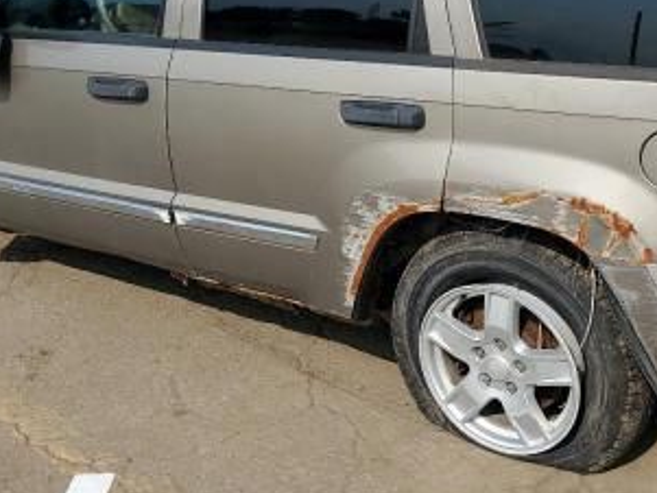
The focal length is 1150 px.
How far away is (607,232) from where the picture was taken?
2896mm

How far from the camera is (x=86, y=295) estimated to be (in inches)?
190

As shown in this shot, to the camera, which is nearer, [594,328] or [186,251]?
[594,328]

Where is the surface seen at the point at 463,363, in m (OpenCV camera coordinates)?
(0.41, 0.35, 3.48)

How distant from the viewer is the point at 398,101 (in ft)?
10.7

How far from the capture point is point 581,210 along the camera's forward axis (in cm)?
292

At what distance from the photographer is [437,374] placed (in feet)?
11.5

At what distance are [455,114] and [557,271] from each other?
1.68 feet

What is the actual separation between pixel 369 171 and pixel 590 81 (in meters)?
0.76

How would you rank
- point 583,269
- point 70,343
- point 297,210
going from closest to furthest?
point 583,269 → point 297,210 → point 70,343

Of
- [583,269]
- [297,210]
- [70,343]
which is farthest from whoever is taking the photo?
[70,343]

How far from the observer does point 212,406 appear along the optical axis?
389cm

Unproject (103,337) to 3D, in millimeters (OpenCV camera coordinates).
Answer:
(-836, 334, 4442)

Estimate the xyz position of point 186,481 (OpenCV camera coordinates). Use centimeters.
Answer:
(-41, 68, 347)

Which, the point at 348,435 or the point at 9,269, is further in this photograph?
the point at 9,269

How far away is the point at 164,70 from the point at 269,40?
1.40 feet

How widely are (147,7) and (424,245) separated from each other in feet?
4.40

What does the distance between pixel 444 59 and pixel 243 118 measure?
2.53ft

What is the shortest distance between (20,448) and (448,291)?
4.65 ft

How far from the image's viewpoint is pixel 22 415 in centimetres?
389

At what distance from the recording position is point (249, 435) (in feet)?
12.1

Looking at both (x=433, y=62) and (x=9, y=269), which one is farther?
(x=9, y=269)

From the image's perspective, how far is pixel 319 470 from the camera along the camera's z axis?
3470 millimetres
